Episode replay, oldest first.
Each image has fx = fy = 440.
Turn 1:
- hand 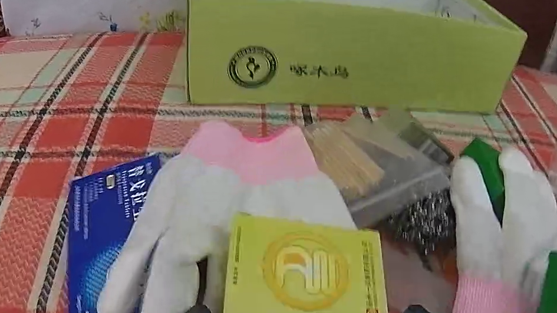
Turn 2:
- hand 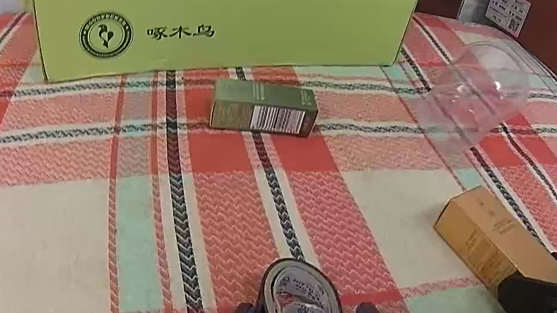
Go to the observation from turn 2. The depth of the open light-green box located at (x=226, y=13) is 270 millimeters.
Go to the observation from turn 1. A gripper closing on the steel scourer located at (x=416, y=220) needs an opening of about 34 millimeters.
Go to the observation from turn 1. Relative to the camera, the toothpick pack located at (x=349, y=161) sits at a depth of 253 millimeters.
